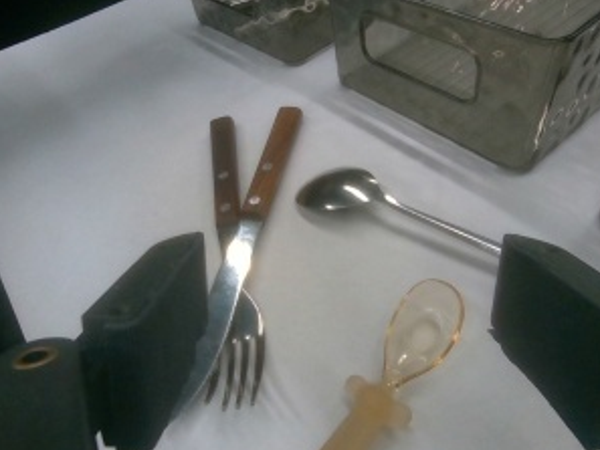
depth reading for the surface at [184, 362] = 86 millimeters
the surface at [588, 174] observed depth = 227 millimeters
the surface at [493, 412] depth from viewpoint = 161 millimeters
